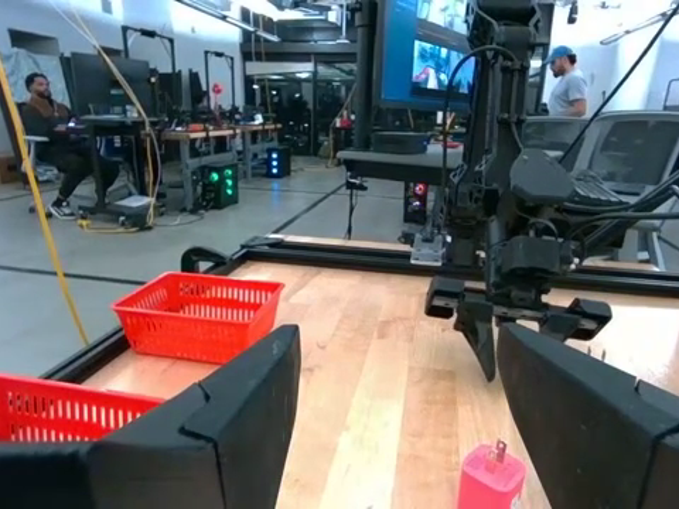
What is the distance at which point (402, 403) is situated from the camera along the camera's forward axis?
0.418 metres

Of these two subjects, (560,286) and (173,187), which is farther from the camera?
(173,187)

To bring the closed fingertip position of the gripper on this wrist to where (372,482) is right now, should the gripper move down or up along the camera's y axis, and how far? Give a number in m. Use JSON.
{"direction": "down", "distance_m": 0.145}

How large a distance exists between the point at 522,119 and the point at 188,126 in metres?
4.338

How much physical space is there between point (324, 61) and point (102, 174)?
2.562 meters

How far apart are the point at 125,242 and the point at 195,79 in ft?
6.769

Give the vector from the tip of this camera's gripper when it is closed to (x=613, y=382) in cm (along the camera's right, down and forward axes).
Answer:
(3.0, 0.0, -3.7)

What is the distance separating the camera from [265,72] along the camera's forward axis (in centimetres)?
519.5

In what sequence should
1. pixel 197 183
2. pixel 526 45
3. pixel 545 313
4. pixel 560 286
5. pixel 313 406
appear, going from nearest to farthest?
pixel 313 406 → pixel 545 313 → pixel 526 45 → pixel 560 286 → pixel 197 183

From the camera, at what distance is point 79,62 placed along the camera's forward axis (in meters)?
3.752

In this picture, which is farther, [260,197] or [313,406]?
[260,197]

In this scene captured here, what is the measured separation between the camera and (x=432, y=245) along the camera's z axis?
826 millimetres

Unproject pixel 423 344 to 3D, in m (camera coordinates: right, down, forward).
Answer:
(0.097, 0.104, 0.525)

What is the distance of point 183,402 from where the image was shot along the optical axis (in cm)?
6.9

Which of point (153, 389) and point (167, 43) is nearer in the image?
point (153, 389)

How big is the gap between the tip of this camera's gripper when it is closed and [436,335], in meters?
0.459

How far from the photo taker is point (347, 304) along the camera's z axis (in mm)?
636

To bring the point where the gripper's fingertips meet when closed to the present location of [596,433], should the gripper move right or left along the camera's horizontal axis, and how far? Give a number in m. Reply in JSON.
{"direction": "right", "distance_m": 0.025}

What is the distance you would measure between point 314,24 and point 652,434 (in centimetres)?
556.1

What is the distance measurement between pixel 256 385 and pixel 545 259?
408 mm

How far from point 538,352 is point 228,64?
558.3 centimetres

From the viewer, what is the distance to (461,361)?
0.491 metres

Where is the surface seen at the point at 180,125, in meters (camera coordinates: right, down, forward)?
(-1.502, -1.222, 4.387)

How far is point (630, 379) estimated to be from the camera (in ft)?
0.237

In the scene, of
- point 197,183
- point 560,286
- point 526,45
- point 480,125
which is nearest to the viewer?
point 526,45

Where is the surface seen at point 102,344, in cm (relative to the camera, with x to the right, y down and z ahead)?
(-25.0, 9.5, 49.0)

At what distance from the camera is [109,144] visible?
419.4cm
